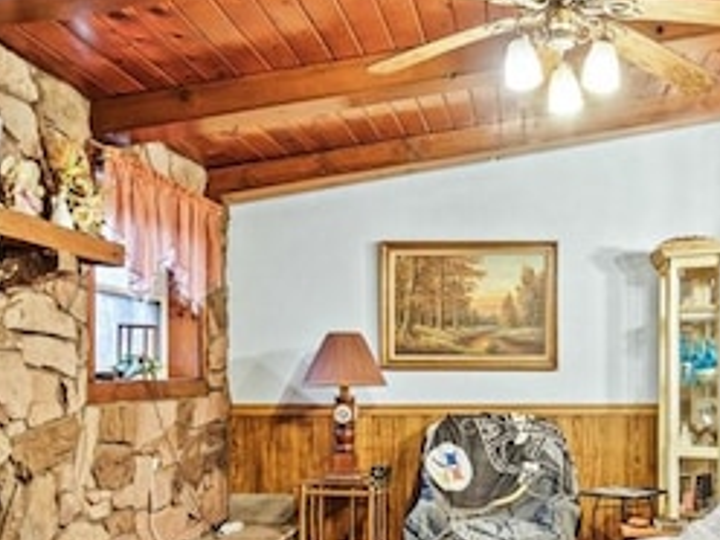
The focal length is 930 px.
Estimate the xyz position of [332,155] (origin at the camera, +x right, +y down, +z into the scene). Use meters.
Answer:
(-0.12, -0.62, 5.46)

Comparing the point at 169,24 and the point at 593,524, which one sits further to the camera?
the point at 593,524

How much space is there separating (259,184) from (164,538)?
80.6 inches

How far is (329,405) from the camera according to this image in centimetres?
573

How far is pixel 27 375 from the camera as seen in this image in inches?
147

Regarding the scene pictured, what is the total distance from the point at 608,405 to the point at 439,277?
127 cm

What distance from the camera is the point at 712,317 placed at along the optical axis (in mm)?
4806

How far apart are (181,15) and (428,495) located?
2.75 metres

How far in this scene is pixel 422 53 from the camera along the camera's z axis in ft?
9.87

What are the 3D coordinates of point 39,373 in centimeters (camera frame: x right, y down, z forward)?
(-119, 41, 381)

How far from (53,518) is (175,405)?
1261mm

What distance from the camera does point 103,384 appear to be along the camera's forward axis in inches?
172

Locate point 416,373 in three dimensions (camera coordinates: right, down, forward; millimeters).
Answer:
(354, 629, 5628)

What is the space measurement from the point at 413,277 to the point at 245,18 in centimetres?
233

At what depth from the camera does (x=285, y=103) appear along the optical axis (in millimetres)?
4228

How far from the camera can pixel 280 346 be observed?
5835mm

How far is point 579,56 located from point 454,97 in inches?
31.4

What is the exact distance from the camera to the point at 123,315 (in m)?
4.91

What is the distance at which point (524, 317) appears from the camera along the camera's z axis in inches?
217

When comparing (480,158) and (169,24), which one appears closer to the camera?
(169,24)
